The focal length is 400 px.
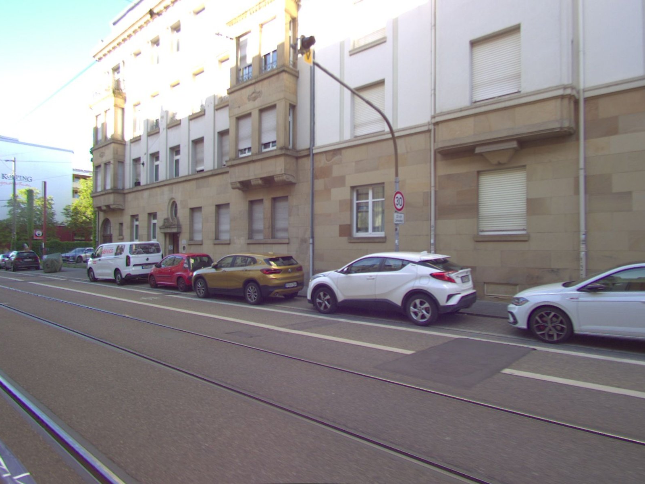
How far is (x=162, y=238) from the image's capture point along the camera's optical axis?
23.3 meters

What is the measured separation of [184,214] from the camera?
2184 centimetres

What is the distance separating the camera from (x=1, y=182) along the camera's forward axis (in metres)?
56.5

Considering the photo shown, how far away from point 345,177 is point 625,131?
26.5 feet

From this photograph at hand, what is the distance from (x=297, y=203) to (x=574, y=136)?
9.60 meters

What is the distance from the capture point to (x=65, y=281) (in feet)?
69.4

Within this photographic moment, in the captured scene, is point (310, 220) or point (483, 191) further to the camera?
point (310, 220)

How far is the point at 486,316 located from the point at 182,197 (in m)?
17.4

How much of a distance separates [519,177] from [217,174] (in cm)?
1372

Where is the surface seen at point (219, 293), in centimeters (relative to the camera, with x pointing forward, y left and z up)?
(1305, 338, -162)

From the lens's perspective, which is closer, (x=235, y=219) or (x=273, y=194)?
(x=273, y=194)

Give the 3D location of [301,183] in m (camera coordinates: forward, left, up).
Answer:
(16.25, 0.86, 2.30)

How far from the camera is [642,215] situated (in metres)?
9.45

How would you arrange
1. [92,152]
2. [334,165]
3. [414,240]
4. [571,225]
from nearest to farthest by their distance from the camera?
[571,225], [414,240], [334,165], [92,152]

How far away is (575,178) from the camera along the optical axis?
33.8 feet

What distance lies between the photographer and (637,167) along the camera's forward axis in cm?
950

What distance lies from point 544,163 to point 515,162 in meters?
0.69

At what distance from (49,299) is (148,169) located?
13749 mm

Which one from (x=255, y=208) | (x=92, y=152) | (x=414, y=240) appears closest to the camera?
(x=414, y=240)

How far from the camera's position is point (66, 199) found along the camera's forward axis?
63.0 meters

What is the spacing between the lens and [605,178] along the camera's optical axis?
990 cm

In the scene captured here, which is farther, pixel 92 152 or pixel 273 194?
pixel 92 152

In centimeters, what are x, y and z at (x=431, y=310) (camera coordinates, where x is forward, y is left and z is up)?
(872, -233, -142)
